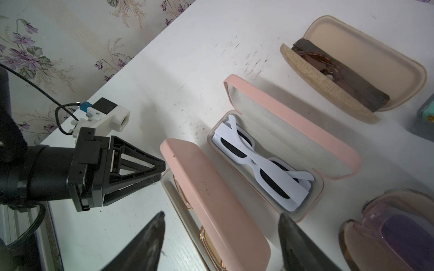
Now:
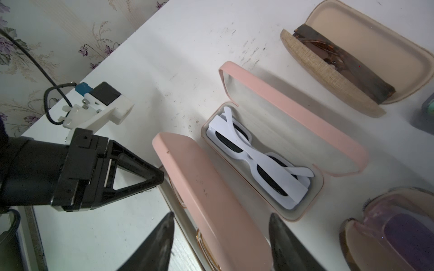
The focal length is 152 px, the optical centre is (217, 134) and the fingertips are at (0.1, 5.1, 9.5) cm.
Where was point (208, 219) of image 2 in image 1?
[213, 216]
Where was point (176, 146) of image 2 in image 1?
[182, 150]
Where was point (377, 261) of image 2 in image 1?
[375, 260]
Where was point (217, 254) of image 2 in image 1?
[221, 252]
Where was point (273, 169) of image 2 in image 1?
[275, 172]
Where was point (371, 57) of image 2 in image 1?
[366, 68]
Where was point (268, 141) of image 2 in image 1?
[270, 146]
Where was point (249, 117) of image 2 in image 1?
[252, 124]
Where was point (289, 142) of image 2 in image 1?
[290, 148]
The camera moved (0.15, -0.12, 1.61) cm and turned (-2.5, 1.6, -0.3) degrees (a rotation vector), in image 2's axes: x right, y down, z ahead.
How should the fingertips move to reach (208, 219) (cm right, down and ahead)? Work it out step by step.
In image 1: (213, 216)
Lens distortion: small, but non-square pixels can throw off triangulation
Estimated depth ≈ 12.8 cm
Right of the camera ≈ -0.7 cm
Down from the camera ≈ 6.6 cm
Offset = (right, down, depth) − fingertips = (-0.7, 6.6, 12.8) − (0.1, 5.1, 9.5) = (-0.8, 1.5, 3.3) cm
Between the fingers? no
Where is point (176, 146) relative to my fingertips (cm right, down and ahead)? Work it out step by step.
In image 1: (182, 150)
Lens distortion: small
With the camera's turn undone = (182, 150) rotated by (2.5, -1.6, 0.3) degrees = (178, 143)
Disparity in y = 143 − 146 = -3 px, too small to triangulate
Estimated depth ≈ 17.7 cm
Right of the camera ≈ -4.7 cm
Down from the camera ≈ 1.2 cm
Offset = (right, down, depth) − fingertips = (-4.7, 1.2, 17.7) − (0.1, 5.1, 9.5) = (-4.8, -3.9, 8.2) cm
Between the fingers? no
